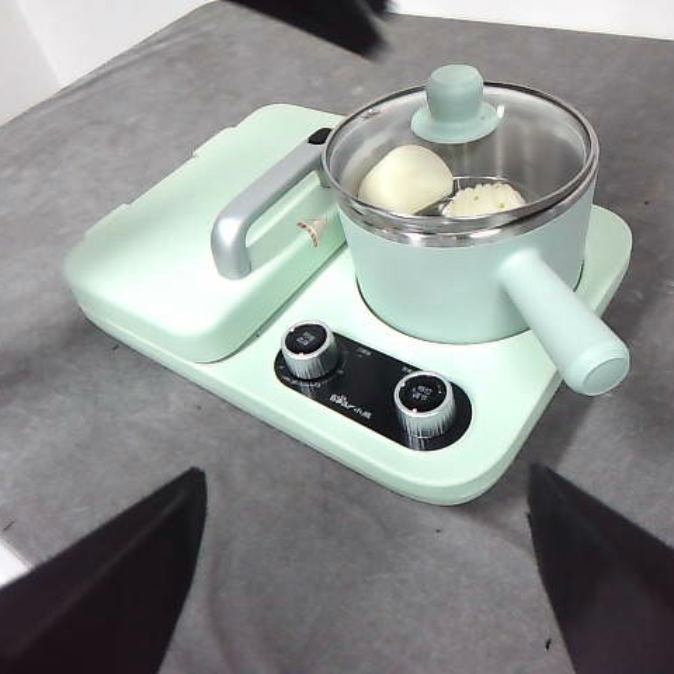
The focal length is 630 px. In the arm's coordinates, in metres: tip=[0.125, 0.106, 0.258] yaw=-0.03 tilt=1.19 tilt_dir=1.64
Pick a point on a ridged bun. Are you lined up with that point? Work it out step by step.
Ridged bun: pixel (485, 200)
Spot straight below the gripper: below the image
Error right in the image: about 0.048 m
Error up in the image: about 0.269 m
Image right, in the arm's axes = (cos(yaw), sin(yaw)) = (cos(-0.03), sin(-0.03)) = (1.000, -0.030)
Image up, in the arm's axes = (-sin(yaw), cos(yaw)) = (0.030, 1.000)
Move = error right * image right + error up * image up = 0.048 * (1.000, -0.030) + 0.269 * (0.030, 1.000) = (0.056, 0.268) m
Goal = tip + move = (0.125, 0.106) + (0.056, 0.268) = (0.181, 0.374) m
Length of the move = sqrt(0.056^2 + 0.268^2) = 0.274 m
Lined up (within 0.02 m)? 0.274 >= 0.02, so no
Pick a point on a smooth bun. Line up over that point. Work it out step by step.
Smooth bun: pixel (406, 180)
Spot straight below the gripper: below the image
Error right in the image: about 0.002 m
Error up in the image: about 0.289 m
Image right, in the arm's axes = (cos(yaw), sin(yaw)) = (cos(-0.03), sin(-0.03)) = (1.000, -0.030)
Image up, in the arm's axes = (-sin(yaw), cos(yaw)) = (0.030, 1.000)
Move = error right * image right + error up * image up = 0.002 * (1.000, -0.030) + 0.289 * (0.030, 1.000) = (0.011, 0.289) m
Goal = tip + move = (0.125, 0.106) + (0.011, 0.289) = (0.136, 0.395) m
Length of the move = sqrt(0.011^2 + 0.289^2) = 0.289 m
Lined up already (within 0.02 m)? 0.289 >= 0.02, so no
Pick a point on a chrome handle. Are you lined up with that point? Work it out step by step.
Chrome handle: pixel (232, 229)
Spot straight below the gripper: below the image
Error right in the image: about -0.110 m
Error up in the image: about 0.269 m
Image right, in the arm's axes = (cos(yaw), sin(yaw)) = (cos(-0.03), sin(-0.03)) = (1.000, -0.030)
Image up, in the arm's axes = (-sin(yaw), cos(yaw)) = (0.030, 1.000)
Move = error right * image right + error up * image up = -0.110 * (1.000, -0.030) + 0.269 * (0.030, 1.000) = (-0.102, 0.272) m
Goal = tip + move = (0.125, 0.106) + (-0.102, 0.272) = (0.023, 0.378) m
Length of the move = sqrt((-0.102)^2 + 0.272^2) = 0.290 m
Lined up (within 0.02 m)? 0.290 >= 0.02, so no
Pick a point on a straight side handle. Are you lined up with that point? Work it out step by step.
Straight side handle: pixel (565, 326)
Spot straight below the gripper: below the image
Error right in the image: about 0.071 m
Error up in the image: about 0.156 m
Image right, in the arm's axes = (cos(yaw), sin(yaw)) = (cos(-0.03), sin(-0.03)) = (1.000, -0.030)
Image up, in the arm's axes = (-sin(yaw), cos(yaw)) = (0.030, 1.000)
Move = error right * image right + error up * image up = 0.071 * (1.000, -0.030) + 0.156 * (0.030, 1.000) = (0.076, 0.154) m
Goal = tip + move = (0.125, 0.106) + (0.076, 0.154) = (0.201, 0.260) m
Length of the move = sqrt(0.076^2 + 0.154^2) = 0.172 m
Lined up (within 0.02 m)? 0.172 >= 0.02, so no
